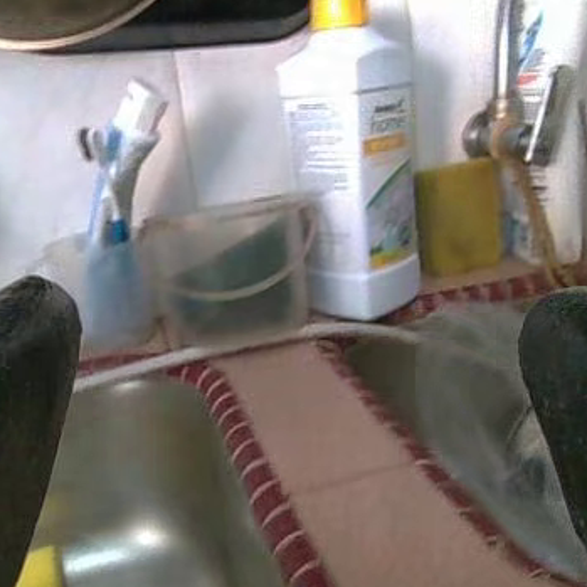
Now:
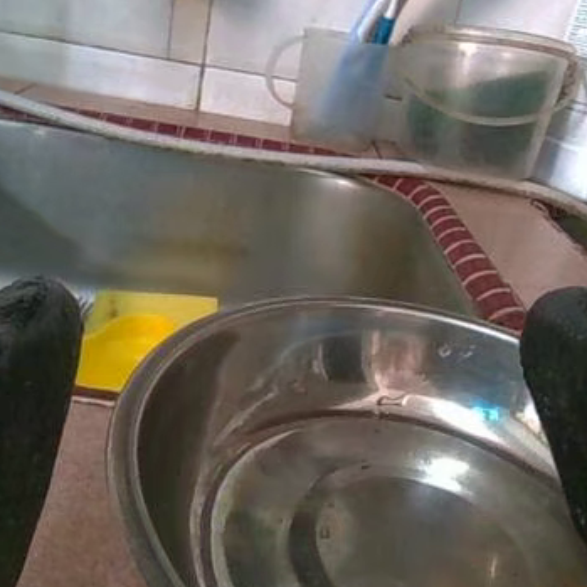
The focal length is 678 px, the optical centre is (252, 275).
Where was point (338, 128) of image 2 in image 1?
[111, 332]
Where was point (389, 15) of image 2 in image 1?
[117, 217]
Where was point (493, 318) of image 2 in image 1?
[275, 553]
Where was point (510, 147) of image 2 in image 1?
[276, 303]
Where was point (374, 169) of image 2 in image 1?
[156, 367]
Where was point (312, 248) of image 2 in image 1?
[127, 460]
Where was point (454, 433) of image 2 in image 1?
out of view
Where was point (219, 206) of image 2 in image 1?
hidden
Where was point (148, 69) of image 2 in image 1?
out of view
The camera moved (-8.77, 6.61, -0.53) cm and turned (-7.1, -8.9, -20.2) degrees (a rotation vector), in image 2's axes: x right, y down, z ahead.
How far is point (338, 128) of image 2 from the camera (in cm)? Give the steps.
Same point in image 1: (111, 332)
Lens distortion: small
Corrected for the turn = (111, 332) rotated by (7.1, 8.9, 20.2) degrees = (220, 216)
Parallax in x = 220 - 338 = -118 px
Pixels from centre = 220 - 252 = -32 px
Depth = (focal length × move right - pixels from centre × move ahead) / parallax = (678 × (-8.77) - (-32) × (-0.53)) / (-118) = (-5946.06 - 16.96) / (-118) = -5963.02 / (-118) = 50.5 cm
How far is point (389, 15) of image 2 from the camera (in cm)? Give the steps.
Same point in image 1: (117, 217)
Lens distortion: small
Corrected for the turn = (117, 217) rotated by (7.1, 8.9, 20.2) degrees = (263, 109)
Parallax in x = 263 - 389 = -126 px
Pixels from centre = 263 - 252 = 11 px
Depth = (focal length × move right - pixels from centre × move ahead) / parallax = (678 × (-8.77) - 11 × (-0.53)) / (-126) = (-5946.06 - (-5.83)) / (-126) = -5940.23 / (-126) = 47.1 cm
